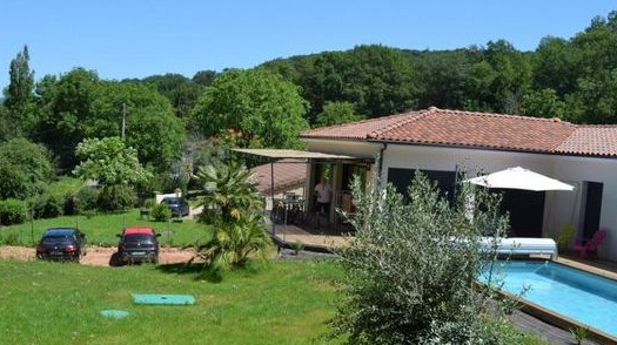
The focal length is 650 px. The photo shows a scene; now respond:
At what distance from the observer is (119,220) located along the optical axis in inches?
1546

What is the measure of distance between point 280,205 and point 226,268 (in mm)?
11774

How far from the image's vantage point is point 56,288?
16.1m

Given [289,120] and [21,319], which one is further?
[289,120]

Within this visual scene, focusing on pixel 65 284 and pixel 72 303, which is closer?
pixel 72 303

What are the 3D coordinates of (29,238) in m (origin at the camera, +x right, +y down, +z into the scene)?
(-13.04, 3.10, 30.12)

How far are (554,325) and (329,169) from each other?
1706 centimetres

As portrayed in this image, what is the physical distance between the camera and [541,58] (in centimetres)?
7477

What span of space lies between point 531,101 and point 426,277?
62639mm

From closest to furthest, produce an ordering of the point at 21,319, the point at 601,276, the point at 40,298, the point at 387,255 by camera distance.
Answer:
the point at 387,255 → the point at 21,319 → the point at 40,298 → the point at 601,276

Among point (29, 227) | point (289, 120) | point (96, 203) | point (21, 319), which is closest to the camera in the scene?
point (21, 319)

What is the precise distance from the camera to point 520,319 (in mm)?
12432

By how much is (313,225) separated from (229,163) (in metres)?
6.95

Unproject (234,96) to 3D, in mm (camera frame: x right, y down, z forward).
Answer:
(-6411, -6564, 55581)

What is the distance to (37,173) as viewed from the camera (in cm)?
4402

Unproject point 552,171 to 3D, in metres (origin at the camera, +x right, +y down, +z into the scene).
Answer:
(8.87, -0.03, 23.68)

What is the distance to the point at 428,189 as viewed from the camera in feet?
18.6

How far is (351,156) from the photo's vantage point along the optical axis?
23.7 meters

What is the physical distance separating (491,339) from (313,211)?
73.2 feet

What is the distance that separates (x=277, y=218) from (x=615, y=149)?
518 inches

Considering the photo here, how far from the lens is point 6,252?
25216 mm

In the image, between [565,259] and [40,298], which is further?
[565,259]

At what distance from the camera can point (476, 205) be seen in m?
5.53
